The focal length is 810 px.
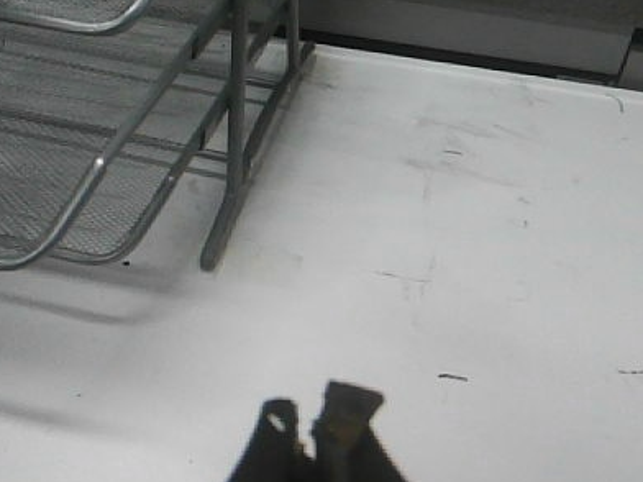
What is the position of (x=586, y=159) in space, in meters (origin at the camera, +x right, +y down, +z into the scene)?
(0.192, -0.059, 0.594)

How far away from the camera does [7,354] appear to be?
1.362ft

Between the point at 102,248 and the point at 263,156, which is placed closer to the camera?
the point at 102,248

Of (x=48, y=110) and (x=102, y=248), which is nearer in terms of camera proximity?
(x=102, y=248)

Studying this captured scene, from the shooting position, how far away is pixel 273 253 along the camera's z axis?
1.616 feet

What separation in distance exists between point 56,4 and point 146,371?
18.6 cm

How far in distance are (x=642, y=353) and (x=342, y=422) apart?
0.393 metres

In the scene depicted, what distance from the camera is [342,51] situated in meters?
0.689

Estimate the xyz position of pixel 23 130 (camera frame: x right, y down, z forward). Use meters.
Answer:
(-0.201, -0.075, 0.540)

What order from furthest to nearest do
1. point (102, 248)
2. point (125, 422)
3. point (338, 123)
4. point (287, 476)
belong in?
point (338, 123), point (102, 248), point (125, 422), point (287, 476)

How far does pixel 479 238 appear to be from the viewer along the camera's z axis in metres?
0.519

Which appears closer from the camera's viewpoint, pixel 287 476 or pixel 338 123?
pixel 287 476

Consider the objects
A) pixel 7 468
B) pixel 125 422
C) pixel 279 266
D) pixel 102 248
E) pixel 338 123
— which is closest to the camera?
pixel 7 468

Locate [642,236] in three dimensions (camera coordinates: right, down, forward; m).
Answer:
(0.207, -0.003, 0.532)

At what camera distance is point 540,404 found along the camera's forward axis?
420 millimetres

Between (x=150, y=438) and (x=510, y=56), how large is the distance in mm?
449

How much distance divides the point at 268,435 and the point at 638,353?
0.400 metres

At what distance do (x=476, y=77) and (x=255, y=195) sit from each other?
0.801 feet

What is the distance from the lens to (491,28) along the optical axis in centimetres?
66.2

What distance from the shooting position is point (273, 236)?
1.655ft

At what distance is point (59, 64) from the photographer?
0.605 metres

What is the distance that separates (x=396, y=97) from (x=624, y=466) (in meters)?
0.342

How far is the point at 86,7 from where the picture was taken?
1.241 ft
